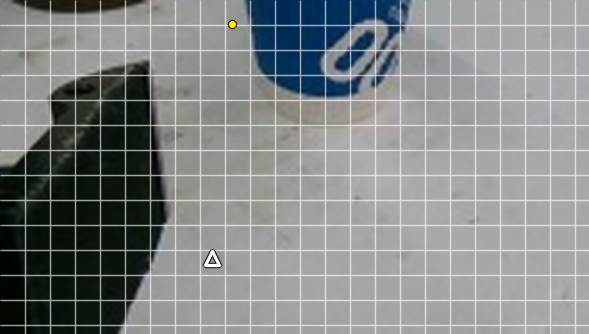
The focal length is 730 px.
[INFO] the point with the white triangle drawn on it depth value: 25.6 cm
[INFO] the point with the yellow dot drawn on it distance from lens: 37.4 cm
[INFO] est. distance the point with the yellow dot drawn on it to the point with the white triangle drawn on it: 15.8 cm
